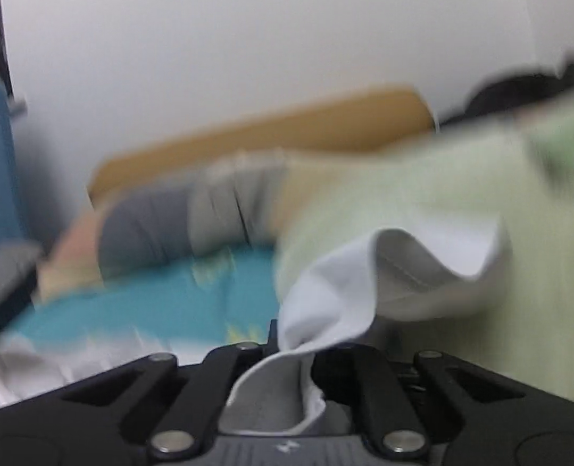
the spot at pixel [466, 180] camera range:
7.1 inches
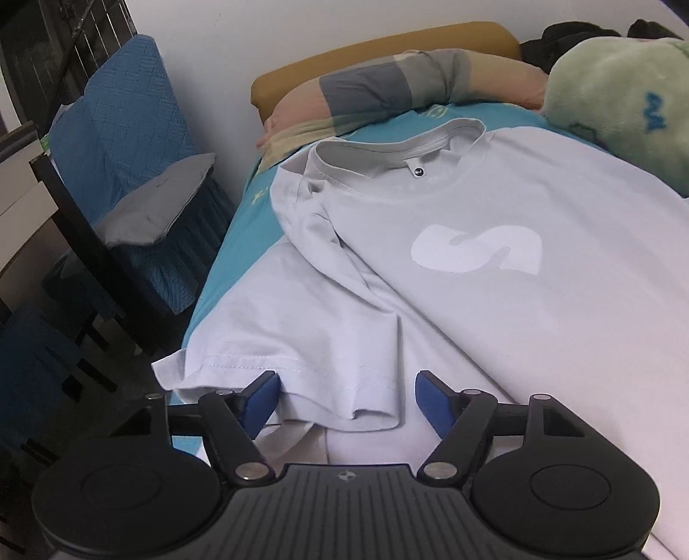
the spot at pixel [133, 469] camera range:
2.0 inches
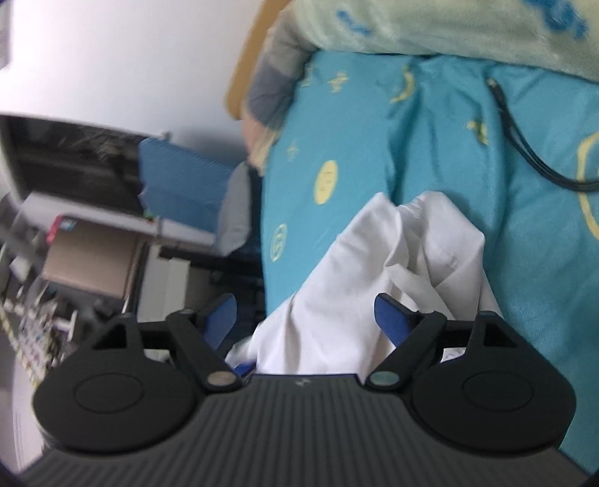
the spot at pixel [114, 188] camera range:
64.6 inches
